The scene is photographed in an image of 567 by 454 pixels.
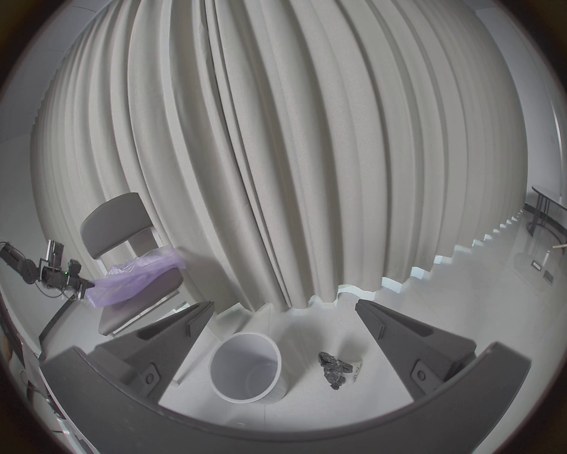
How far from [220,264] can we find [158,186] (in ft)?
1.492

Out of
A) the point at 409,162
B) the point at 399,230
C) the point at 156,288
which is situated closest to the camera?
the point at 156,288

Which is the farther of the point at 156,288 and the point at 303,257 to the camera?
the point at 303,257

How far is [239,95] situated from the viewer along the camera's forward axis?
0.373 metres

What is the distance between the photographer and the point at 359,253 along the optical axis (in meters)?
0.638

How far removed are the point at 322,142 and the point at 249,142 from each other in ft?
0.799

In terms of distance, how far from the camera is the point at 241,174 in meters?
0.482

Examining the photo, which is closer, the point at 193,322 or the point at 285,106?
the point at 193,322

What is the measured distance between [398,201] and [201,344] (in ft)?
3.777

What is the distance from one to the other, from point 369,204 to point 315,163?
0.264 meters

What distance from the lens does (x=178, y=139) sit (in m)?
0.453

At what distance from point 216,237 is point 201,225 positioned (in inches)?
5.10

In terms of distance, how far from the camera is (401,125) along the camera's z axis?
1.327ft

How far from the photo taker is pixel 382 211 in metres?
0.525

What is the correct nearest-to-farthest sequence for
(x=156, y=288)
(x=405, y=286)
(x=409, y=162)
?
(x=156, y=288) → (x=409, y=162) → (x=405, y=286)

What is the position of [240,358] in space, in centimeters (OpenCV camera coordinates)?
(-15.7, 48.4, 44.6)

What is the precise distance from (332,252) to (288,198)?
0.951 feet

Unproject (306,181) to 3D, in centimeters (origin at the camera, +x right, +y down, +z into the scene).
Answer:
(8.0, -15.4, 50.0)

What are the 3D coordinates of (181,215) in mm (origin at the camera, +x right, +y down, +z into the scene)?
(-441, -55, 588)

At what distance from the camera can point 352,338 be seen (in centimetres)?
52.6

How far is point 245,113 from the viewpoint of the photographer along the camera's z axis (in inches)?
15.66

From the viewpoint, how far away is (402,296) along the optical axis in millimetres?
611

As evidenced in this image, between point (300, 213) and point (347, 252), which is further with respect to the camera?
point (347, 252)
